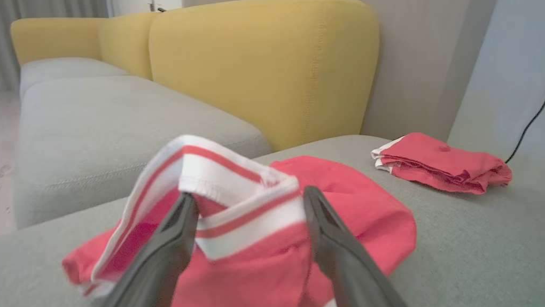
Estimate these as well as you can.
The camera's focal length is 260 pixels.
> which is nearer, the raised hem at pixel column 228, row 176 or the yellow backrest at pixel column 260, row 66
the raised hem
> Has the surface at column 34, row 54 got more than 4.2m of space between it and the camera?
no
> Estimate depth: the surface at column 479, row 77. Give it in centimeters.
88cm
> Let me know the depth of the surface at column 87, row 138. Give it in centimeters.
53cm
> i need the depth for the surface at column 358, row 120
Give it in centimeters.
88cm
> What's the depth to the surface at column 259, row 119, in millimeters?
823mm
